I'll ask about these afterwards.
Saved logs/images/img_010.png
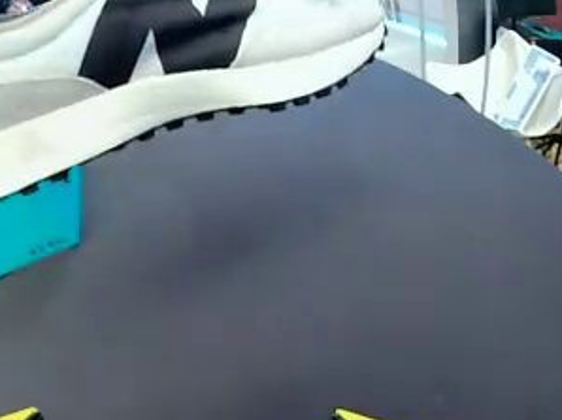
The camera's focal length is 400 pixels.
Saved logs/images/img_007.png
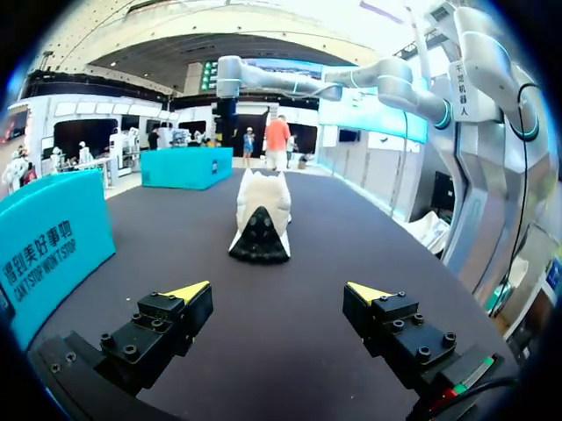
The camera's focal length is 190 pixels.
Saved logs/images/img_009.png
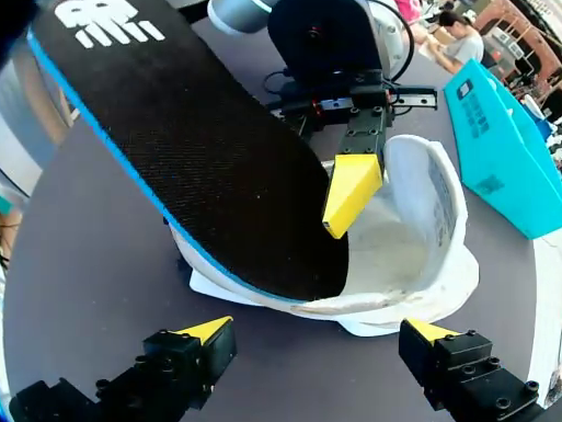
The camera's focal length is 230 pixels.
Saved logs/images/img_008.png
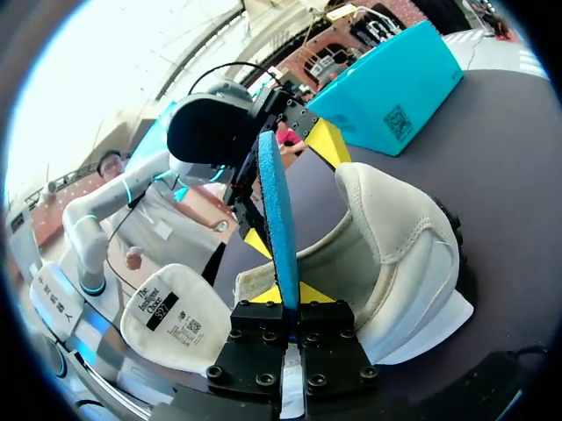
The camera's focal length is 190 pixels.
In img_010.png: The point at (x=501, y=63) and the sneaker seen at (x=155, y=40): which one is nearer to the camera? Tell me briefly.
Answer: The sneaker seen at (x=155, y=40), by the look of it.
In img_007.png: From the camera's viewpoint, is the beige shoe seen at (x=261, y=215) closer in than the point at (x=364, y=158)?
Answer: yes
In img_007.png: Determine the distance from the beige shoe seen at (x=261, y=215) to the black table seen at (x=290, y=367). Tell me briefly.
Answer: Straight line: 179 mm.
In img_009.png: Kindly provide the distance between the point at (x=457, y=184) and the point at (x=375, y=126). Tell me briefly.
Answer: Close to 58 mm.
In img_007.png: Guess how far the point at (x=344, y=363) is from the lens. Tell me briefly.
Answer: The point at (x=344, y=363) sits about 122 mm away.
